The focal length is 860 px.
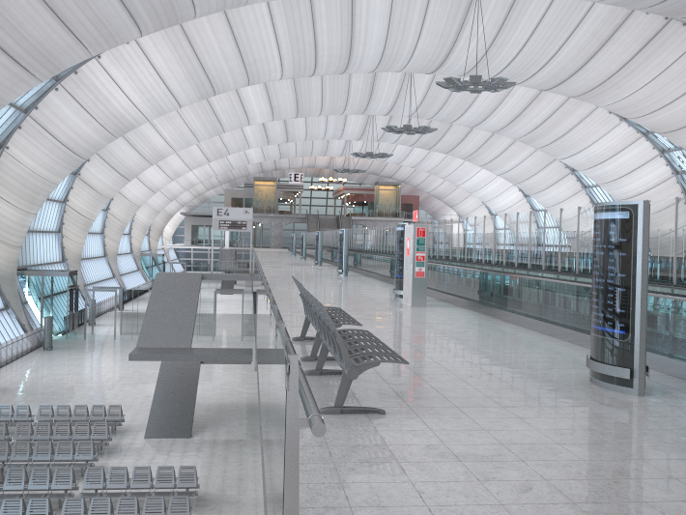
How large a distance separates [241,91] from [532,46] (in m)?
23.6

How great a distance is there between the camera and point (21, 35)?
28.2 meters

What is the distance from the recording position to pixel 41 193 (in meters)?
48.2

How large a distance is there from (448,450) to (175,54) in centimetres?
4126

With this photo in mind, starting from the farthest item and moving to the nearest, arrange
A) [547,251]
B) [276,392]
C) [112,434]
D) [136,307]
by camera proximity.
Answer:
[136,307] > [112,434] > [547,251] > [276,392]

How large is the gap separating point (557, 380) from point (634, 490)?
13.4 feet

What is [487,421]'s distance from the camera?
22.4ft

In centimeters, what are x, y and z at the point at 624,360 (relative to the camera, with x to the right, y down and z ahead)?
(274, 101, 826)

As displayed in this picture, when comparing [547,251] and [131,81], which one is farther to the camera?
[131,81]

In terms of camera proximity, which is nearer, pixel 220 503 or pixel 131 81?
pixel 220 503

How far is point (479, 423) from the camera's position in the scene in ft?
22.2

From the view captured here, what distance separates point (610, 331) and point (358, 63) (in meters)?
42.9

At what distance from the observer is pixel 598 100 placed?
52916mm

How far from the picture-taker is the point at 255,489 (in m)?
22.0

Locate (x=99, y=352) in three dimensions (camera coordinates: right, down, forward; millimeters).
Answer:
(-13162, 5108, 46954)

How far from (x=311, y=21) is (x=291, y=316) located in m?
31.6

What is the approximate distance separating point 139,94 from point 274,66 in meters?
7.61

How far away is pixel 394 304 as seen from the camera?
19294 millimetres

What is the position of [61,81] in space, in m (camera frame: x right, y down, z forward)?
(-13.93, -8.71, 42.83)

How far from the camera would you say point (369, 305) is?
18.8 meters

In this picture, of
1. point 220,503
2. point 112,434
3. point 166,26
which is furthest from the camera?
point 166,26

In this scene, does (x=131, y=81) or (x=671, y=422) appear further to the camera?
(x=131, y=81)

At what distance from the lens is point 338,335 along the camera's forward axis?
6.83 meters
